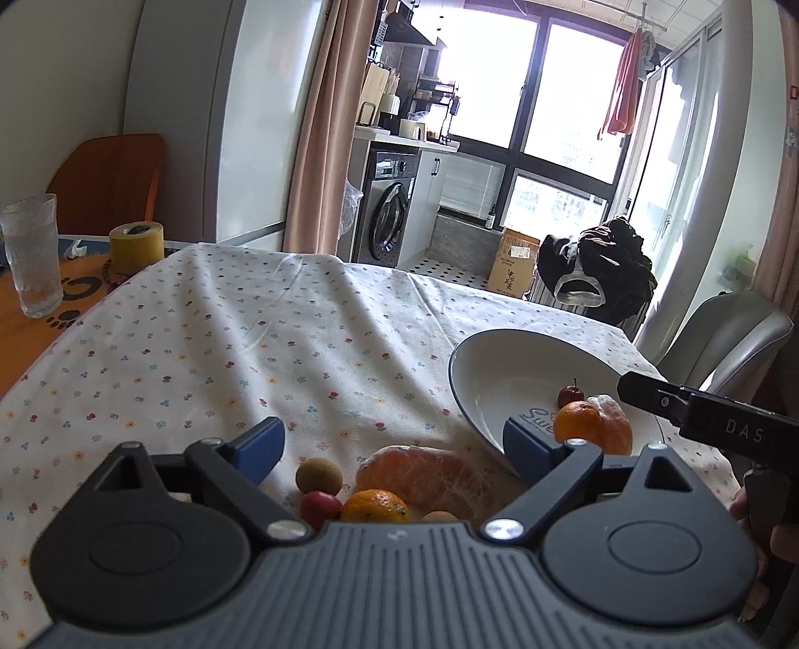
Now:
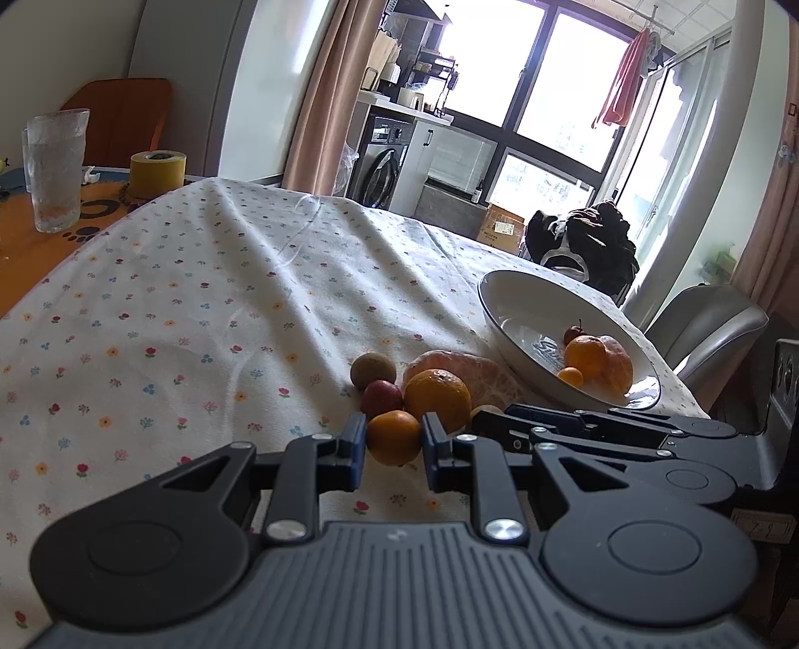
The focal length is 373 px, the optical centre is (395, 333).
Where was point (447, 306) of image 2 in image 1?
[420, 382]
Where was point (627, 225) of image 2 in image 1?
[641, 239]
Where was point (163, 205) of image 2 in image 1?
[137, 285]
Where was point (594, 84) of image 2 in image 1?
[595, 93]
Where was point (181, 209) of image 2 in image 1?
[155, 288]
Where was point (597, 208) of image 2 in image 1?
[608, 225]
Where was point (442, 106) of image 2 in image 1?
[447, 133]
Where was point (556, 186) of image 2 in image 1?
[569, 203]
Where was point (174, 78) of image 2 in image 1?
[165, 133]
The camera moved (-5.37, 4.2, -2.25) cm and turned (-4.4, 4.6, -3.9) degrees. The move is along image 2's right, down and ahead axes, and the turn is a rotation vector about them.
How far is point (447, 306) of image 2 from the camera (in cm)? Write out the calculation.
Match in image 1: (420, 382)
Lens distortion: small
With the camera's turn undone = (420, 382) rotated by (4.4, -4.6, 3.9) degrees = (388, 354)
Shift in x = 388 - 447 = -59 px
Pixels from centre = 388 - 395 = -7 px
Depth = (focal length * move right - pixels from centre * move ahead) / shift = (373 * (-5.37) - (-7) * (-2.25)) / (-59) = (-2003.01 - 15.75) / (-59) = -2018.76 / (-59) = 34.2 cm
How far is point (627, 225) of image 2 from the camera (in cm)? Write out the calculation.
Match in image 1: (641, 239)
Lens distortion: too large to triangulate
Depth by eye ~ 112.8 cm
